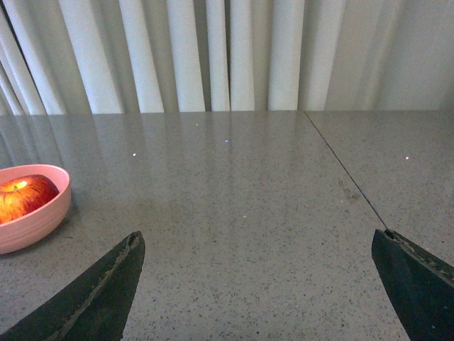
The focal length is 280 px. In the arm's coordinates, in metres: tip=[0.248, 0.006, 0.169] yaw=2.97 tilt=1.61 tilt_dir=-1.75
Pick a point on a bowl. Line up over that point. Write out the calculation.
Bowl: pixel (35, 220)
Going straight down, the gripper lands: below the picture
Error right in the picture ~ -0.202 m
Error up in the picture ~ 0.147 m
Picture right, in the arm's axes = (cos(yaw), sin(yaw)) = (cos(2.97), sin(2.97)) = (-0.985, 0.171)
Picture up, in the arm's axes = (-sin(yaw), cos(yaw)) = (-0.171, -0.985)
Move = error right * picture right + error up * picture up = -0.202 * (-0.985, 0.171) + 0.147 * (-0.171, -0.985) = (0.174, -0.179) m
New position = tip + move = (0.248, 0.006) + (0.174, -0.179) = (0.422, -0.173) m
Length of the move = sqrt(0.174**2 + (-0.179)**2) = 0.250 m
Lined up to begin with (within 0.02 m)? 0.250 >= 0.02, so no
